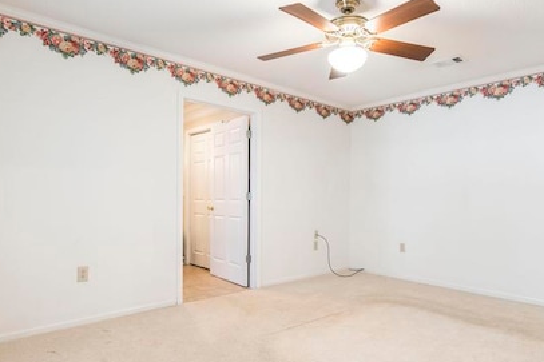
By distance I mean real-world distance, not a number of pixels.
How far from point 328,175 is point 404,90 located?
4.67 feet

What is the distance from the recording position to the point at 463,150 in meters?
4.05

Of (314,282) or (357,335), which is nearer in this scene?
(357,335)

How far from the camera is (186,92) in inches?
149

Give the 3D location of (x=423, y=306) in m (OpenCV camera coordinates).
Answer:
(1.40, 1.16, 3.38)

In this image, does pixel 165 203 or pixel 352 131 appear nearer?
pixel 165 203

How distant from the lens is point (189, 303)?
3676mm

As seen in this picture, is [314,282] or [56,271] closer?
[56,271]

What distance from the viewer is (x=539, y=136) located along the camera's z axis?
3.46 metres

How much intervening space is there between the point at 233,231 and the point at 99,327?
1829 mm

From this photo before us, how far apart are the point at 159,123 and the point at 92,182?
2.54 feet

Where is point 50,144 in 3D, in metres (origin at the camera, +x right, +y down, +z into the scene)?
(-1.62, -0.26, 3.05)

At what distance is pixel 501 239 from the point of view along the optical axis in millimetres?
3688

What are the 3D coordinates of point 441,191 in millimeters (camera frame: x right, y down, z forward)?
(1954, 126, 4221)

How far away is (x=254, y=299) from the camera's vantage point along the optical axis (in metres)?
3.76

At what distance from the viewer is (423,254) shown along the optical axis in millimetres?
4354

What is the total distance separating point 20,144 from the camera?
116 inches

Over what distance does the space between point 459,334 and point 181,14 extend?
305 cm

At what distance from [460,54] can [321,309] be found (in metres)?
2.58

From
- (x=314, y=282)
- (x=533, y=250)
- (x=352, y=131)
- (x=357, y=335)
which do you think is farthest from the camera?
(x=352, y=131)

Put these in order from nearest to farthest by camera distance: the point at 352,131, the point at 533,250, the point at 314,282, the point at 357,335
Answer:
the point at 357,335 → the point at 533,250 → the point at 314,282 → the point at 352,131

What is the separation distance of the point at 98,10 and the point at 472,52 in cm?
295

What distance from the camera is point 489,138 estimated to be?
12.6 feet
